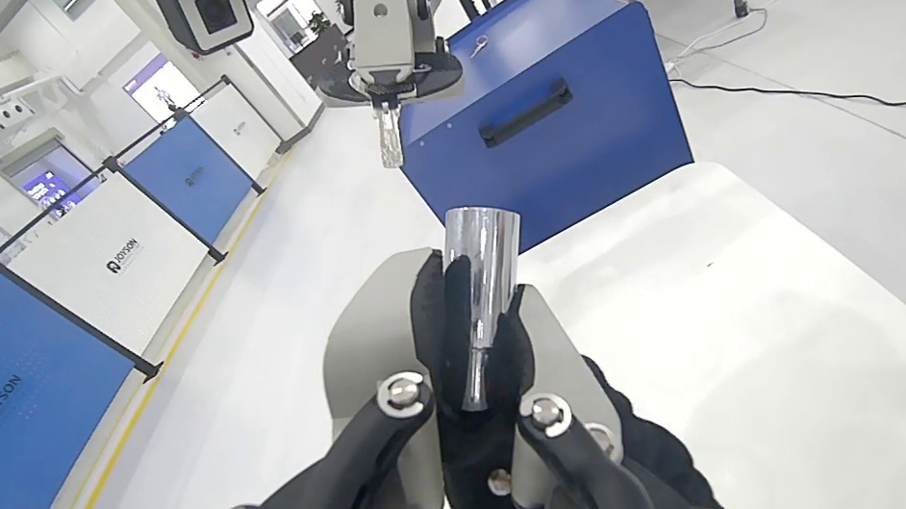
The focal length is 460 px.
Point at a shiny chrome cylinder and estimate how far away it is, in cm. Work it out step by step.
Position in the image: (479, 235)
Edges: (476, 410), (483, 208)
Apparent span = √((483 - 476)² + (410 - 208)²) = 202 px
Real span ≈ 5.1 cm
Distance from the camera = focal length × real span / apparent span = 460 × 5.1 / 202 = 11.6 cm
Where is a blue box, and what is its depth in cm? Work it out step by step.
Position in the image: (565, 118)
Edges: (409, 180), (656, 47)
Apparent span = √((656 - 409)² + (180 - 47)²) = 281 px
Real span ≈ 40.0 cm
Distance from the camera = focal length × real span / apparent span = 460 × 40.0 / 281 = 65.5 cm
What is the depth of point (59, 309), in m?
2.747
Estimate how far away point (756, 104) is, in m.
1.680
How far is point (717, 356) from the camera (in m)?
0.436
